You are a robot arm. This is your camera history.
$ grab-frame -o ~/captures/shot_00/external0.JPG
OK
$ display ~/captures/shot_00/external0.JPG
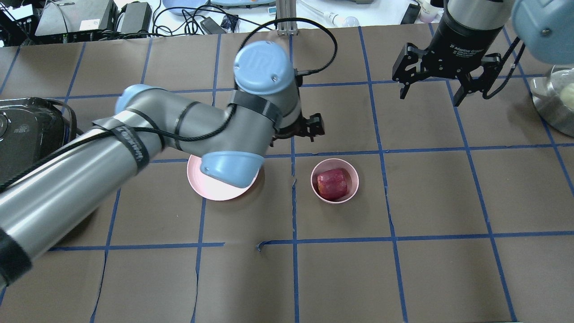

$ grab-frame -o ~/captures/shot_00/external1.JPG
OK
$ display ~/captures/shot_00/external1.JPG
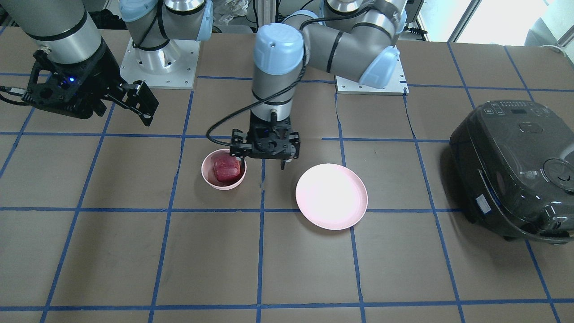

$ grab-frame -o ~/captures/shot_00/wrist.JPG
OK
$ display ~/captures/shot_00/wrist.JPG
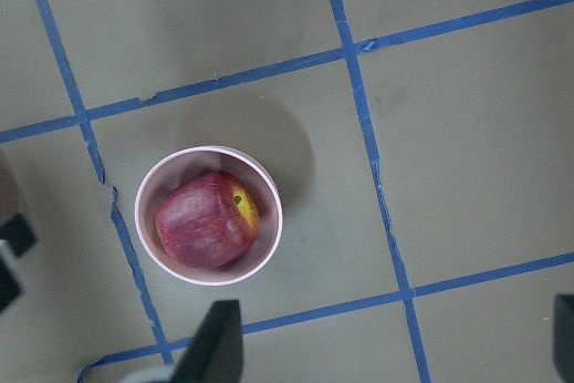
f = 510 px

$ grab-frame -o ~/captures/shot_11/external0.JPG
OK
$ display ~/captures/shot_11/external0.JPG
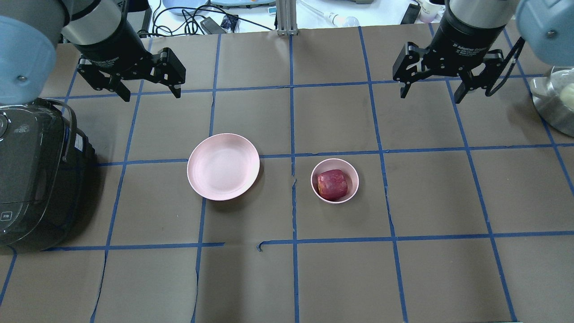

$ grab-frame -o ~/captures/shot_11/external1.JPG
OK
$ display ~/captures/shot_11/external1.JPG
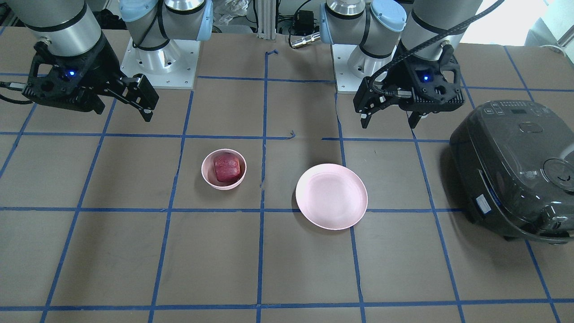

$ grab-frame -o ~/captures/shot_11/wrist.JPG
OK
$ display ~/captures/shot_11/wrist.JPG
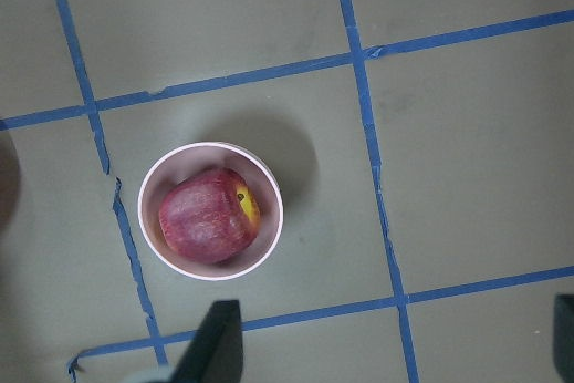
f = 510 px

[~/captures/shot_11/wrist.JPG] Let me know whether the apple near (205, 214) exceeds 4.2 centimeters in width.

yes

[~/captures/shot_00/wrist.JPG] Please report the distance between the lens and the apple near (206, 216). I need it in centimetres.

around 41.6 centimeters

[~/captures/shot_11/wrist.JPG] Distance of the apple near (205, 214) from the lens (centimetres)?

around 42.5 centimeters

